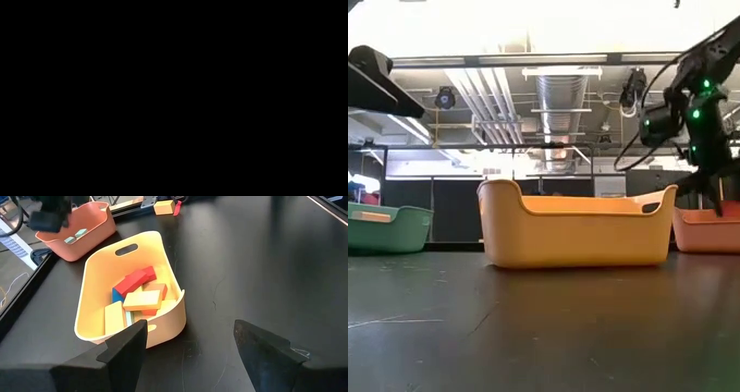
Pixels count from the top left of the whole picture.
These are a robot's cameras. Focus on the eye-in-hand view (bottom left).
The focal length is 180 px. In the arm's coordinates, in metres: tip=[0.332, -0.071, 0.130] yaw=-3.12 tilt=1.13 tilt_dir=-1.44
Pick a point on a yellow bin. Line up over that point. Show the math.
Yellow bin: at (98, 294)
Where the gripper would land: (211, 390)
Error right in the picture ≈ -0.171 m
Error up in the picture ≈ 0.154 m
Picture right, in the arm's axes = (cos(yaw), sin(yaw)) = (cos(-3.12), sin(-3.12)) = (-1.000, -0.022)
Picture up, in the arm's axes = (-sin(yaw), cos(yaw)) = (0.022, -1.000)
Move = error right × picture right + error up × picture up = -0.171 × (-1.000, -0.022) + 0.154 × (0.022, -1.000) = (0.174, -0.150) m
Target = tip + move = (0.332, -0.071) + (0.174, -0.150) = (0.506, -0.221) m
Length of the move = √(0.174² + (-0.150)²) = 0.230 m
Already lined up (within 0.02 m)? 0.230 ≥ 0.02, so no
